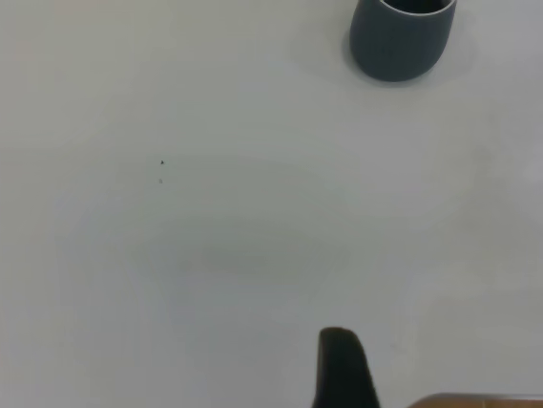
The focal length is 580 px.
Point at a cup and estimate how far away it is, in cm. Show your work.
Position in the image: (397, 35)
Edge pixels: (349, 40), (447, 40)
Size in the image = 447 − 349 = 98 px
True size ≈ 9.3 cm
Depth = focal length × true size ÷ size in the image = 580 × 9.3 ÷ 98 = 55.0 cm
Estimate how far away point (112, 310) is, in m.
0.502
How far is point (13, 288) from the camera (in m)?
0.510
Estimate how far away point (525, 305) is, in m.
0.501
